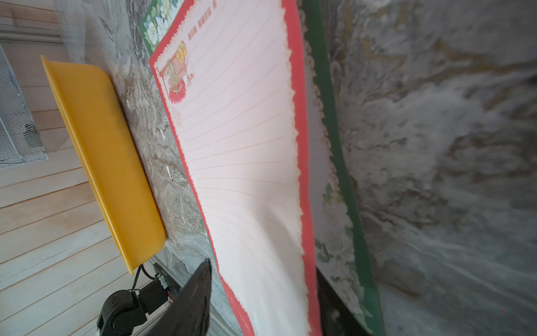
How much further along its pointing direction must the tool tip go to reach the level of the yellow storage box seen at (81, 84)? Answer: 22.4 cm.
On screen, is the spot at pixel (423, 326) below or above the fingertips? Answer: Below.
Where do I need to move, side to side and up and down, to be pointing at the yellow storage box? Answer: 25.6 cm to the left; 6.4 cm up.
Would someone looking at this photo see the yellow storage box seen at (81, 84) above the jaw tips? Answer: Yes.
